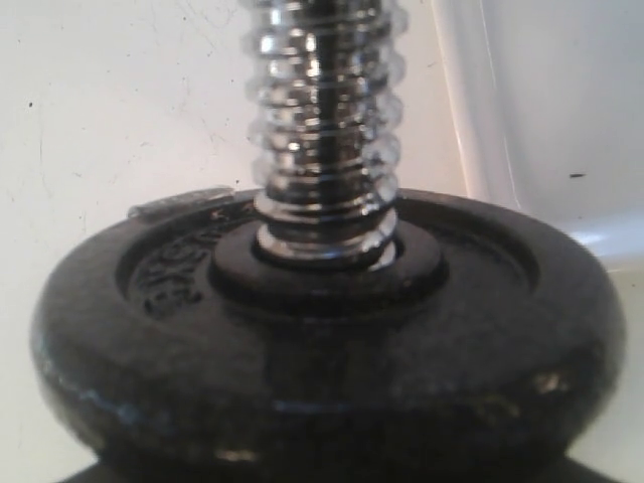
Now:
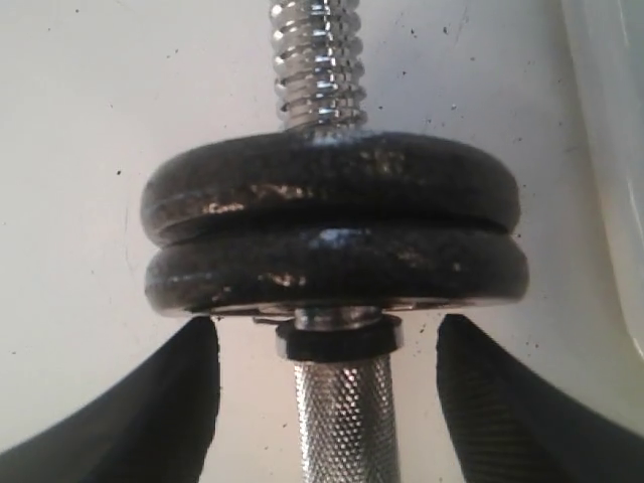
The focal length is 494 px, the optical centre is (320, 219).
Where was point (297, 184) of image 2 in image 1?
moved
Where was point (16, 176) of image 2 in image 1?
out of view
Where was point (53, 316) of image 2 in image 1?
out of view
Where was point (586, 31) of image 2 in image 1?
out of view
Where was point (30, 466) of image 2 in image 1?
on the gripper
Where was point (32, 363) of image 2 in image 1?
out of view
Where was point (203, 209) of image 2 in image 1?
moved
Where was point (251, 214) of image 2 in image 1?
moved
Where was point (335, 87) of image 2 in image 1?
moved
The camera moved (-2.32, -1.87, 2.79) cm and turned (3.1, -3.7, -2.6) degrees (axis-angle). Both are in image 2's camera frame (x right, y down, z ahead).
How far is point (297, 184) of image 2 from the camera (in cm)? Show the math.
Same point in image 1: it moved, so can't triangulate
Depth ≈ 7.9 cm
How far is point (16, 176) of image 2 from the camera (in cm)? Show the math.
Same point in image 1: out of view, so can't triangulate
Depth ≈ 21.5 cm
